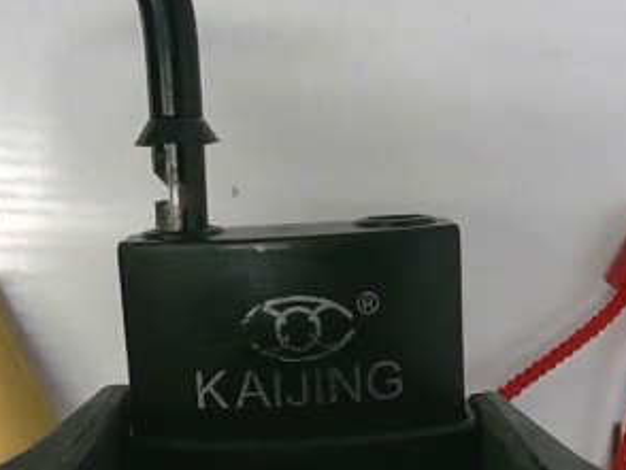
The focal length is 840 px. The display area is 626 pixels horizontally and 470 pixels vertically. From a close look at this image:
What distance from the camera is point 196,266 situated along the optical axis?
0.12 m

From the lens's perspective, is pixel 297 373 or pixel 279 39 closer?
pixel 297 373

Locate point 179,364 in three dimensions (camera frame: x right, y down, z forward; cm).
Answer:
(-2.0, 2.0, 12.5)

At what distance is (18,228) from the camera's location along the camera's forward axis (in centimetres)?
24.3

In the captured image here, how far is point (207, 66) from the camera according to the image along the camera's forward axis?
255 millimetres

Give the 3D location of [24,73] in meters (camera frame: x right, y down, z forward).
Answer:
(-0.083, -0.046, 0.242)

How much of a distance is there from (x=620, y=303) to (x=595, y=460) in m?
0.06

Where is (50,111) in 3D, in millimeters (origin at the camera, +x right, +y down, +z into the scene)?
(-76, -35, 244)

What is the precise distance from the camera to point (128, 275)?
0.412 ft

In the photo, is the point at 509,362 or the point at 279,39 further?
the point at 509,362

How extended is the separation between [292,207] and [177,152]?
133 mm

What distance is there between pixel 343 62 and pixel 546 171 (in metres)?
0.08

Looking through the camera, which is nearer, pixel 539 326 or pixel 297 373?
pixel 297 373

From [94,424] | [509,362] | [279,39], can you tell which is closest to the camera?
[94,424]

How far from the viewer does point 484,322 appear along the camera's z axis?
280 millimetres

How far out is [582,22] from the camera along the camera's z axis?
28.4 cm

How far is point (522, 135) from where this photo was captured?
280mm

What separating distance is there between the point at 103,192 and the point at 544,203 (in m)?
0.14

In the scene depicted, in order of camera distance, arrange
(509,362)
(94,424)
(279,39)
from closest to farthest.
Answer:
(94,424), (279,39), (509,362)

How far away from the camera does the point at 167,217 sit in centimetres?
13.2

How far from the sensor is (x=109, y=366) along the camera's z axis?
0.823 feet

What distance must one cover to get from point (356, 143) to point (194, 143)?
0.14 metres

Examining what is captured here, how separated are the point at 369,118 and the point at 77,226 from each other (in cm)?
9.6
